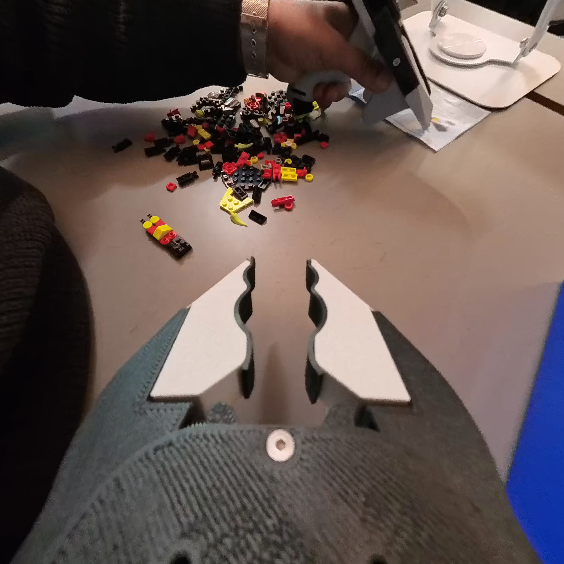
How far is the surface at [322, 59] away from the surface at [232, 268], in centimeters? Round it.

23cm.

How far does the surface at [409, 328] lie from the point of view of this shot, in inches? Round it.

7in.

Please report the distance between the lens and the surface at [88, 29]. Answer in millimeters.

205mm.

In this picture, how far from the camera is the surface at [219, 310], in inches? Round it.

4in.

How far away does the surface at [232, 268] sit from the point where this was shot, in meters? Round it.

0.21m.

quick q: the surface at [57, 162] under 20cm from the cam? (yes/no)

No.

